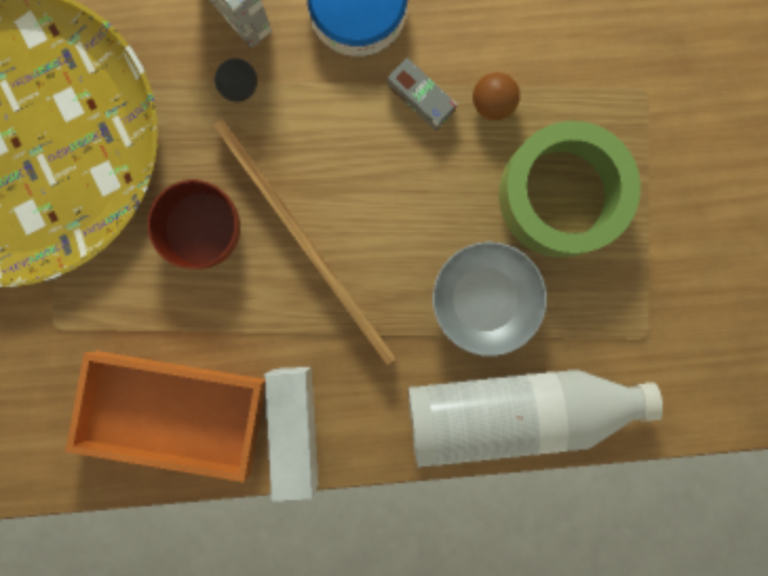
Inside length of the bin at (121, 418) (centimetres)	13.5 cm
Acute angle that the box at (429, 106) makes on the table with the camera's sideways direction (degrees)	43 deg
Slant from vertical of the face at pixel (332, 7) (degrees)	90 deg
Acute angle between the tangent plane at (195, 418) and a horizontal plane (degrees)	0 deg
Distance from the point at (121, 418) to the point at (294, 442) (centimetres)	16.3 cm
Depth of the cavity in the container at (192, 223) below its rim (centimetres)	3.9 cm
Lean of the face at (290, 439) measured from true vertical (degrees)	90 deg
